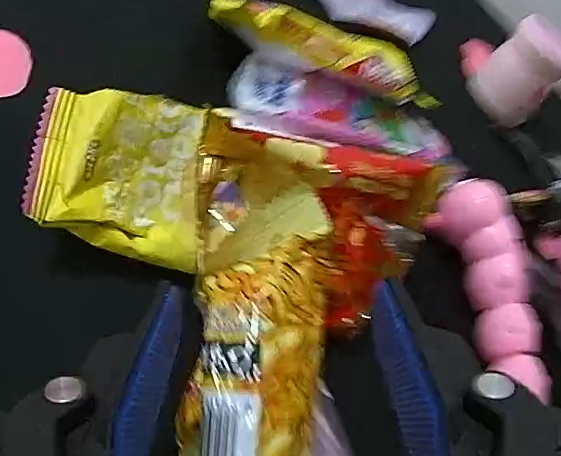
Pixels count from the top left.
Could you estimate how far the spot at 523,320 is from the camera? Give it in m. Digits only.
0.196
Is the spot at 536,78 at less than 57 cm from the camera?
yes
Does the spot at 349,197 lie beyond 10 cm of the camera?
yes
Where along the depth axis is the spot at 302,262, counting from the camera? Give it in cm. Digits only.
13.1
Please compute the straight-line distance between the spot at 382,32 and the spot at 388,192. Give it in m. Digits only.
0.197
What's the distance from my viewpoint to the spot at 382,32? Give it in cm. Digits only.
32.2
